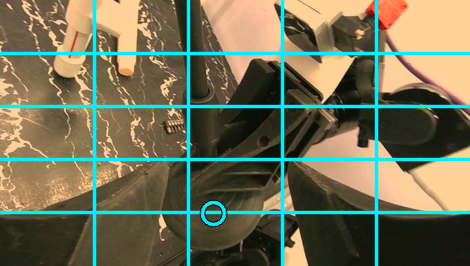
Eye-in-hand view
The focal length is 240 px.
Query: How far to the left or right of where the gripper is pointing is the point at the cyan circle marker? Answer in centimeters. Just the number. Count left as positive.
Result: +1.4
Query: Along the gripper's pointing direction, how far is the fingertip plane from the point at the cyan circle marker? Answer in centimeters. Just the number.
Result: 0.6
